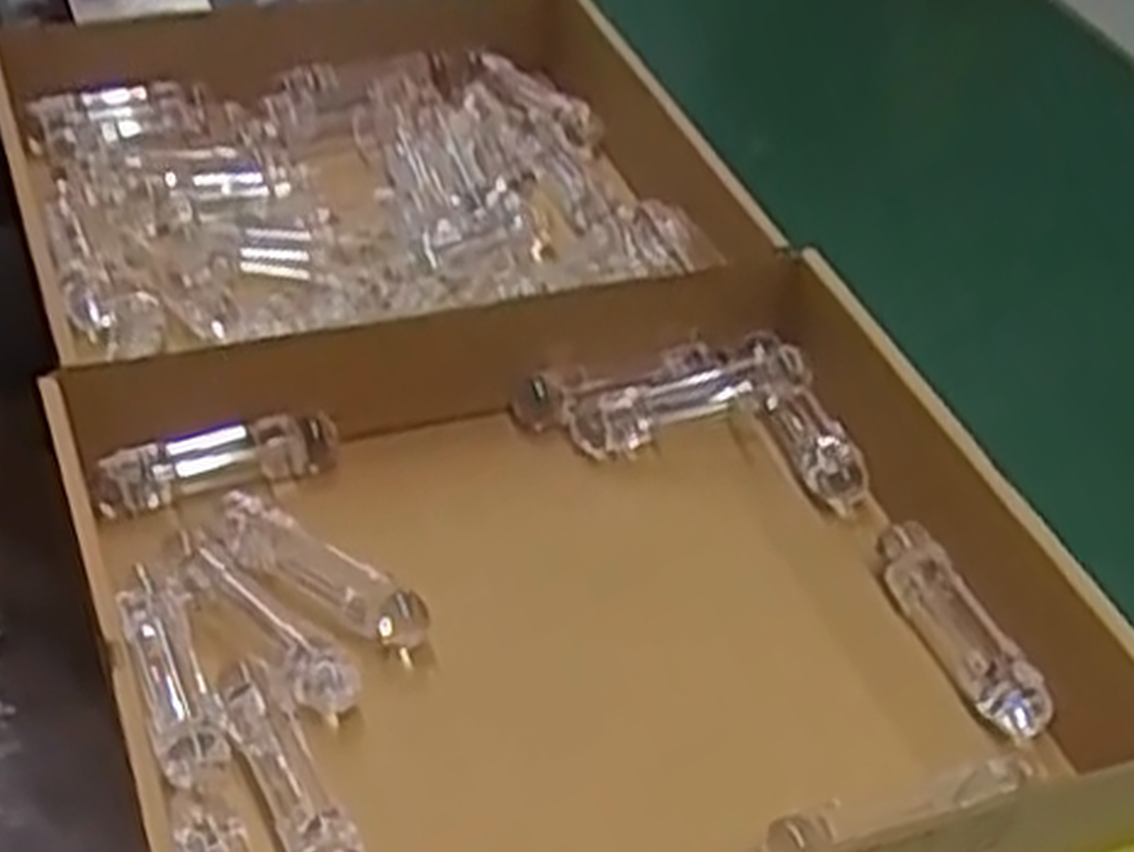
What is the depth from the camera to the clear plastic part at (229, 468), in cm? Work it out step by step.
Opposite edges: (91, 491), (336, 436)
True size parallel to the image plane ≈ 9.6 cm
Size in pixels = √((336 − 91)² + (491 − 436)²) = 251 px
Focal length ≈ 1480 px
Depth = focal length × true size / size in pixels = 1480 × 9.6 / 251 = 56.6 cm
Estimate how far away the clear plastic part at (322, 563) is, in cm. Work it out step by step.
Opposite edges: (219, 510), (423, 640)
True size parallel to the image plane ≈ 8.7 cm
Size in pixels = √((423 − 219)² + (640 − 510)²) = 242 px
Depth = focal length × true size / size in pixels = 1480 × 8.7 / 242 = 53.2 cm
